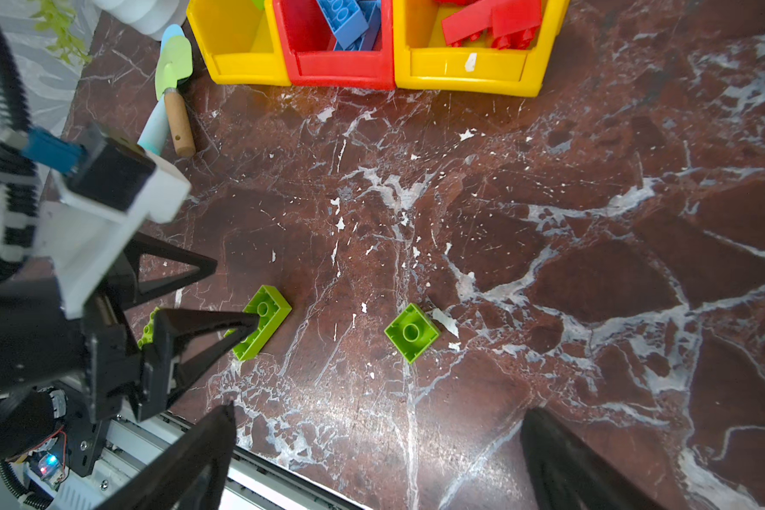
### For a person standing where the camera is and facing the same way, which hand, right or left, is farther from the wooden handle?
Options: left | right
right

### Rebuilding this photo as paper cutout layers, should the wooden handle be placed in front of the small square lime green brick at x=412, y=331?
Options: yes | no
no

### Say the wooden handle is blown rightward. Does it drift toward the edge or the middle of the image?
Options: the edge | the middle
the middle

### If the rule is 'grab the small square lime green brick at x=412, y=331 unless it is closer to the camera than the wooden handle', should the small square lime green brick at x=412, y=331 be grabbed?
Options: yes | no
no

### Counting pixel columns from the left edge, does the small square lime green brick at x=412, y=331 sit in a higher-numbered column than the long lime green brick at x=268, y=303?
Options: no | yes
yes

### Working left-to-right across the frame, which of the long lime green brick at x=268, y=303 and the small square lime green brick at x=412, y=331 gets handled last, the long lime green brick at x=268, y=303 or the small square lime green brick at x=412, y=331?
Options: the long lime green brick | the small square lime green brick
the small square lime green brick

